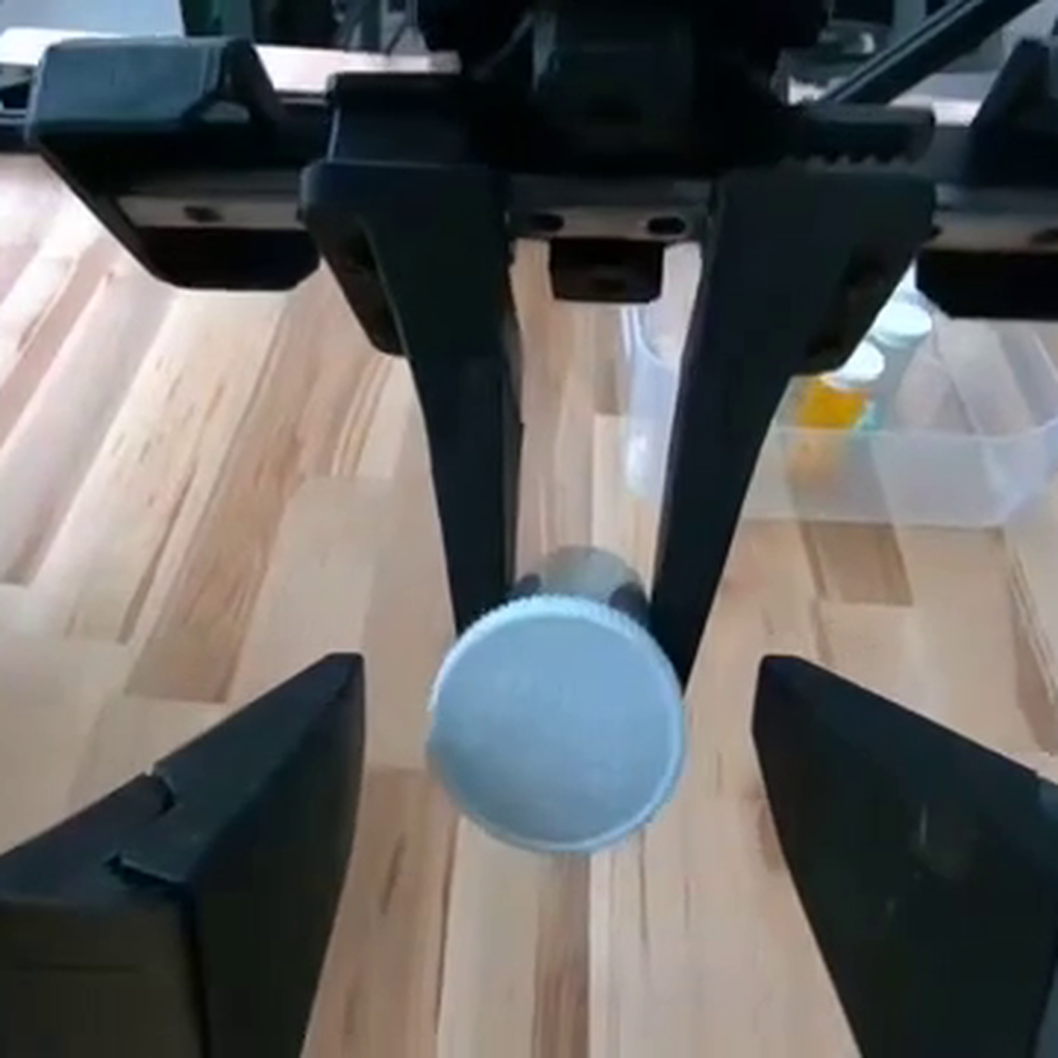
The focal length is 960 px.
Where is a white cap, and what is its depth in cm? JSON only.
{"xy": [556, 721], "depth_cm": 10.0}
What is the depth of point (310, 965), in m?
0.084
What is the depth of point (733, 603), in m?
0.385
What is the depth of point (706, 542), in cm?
14.8
